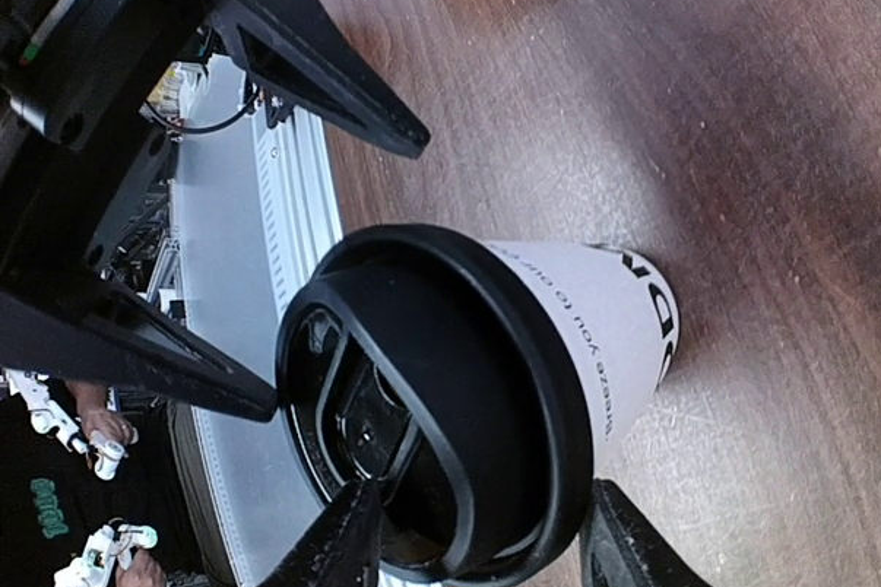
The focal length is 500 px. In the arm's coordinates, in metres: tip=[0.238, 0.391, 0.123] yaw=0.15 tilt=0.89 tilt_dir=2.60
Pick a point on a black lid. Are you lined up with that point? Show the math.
Black lid: pixel (430, 378)
Going straight down, the gripper lands at: (482, 508)
Offset right in the picture ≈ 0.005 m, ignoring height (the point only appears left of the landing spot because of the viewpoint)
Offset up in the picture ≈ 0.031 m
Picture right, in the arm's axes = (cos(yaw), sin(yaw)) = (cos(0.15), sin(0.15)) = (0.989, 0.149)
Picture up, in the arm's axes = (-sin(yaw), cos(yaw)) = (-0.149, 0.989)
Move = offset right · picture right + offset up · picture up = 0.005 · (0.989, 0.149) + 0.031 · (-0.149, 0.989) = (0.000, 0.031) m
New position = tip + move = (0.238, 0.391) + (0.000, 0.031) = (0.238, 0.422) m
Length of the move = √(0.000² + 0.031²) = 0.031 m
Lined up (within 0.02 m)? 0.031 ≥ 0.02, so no
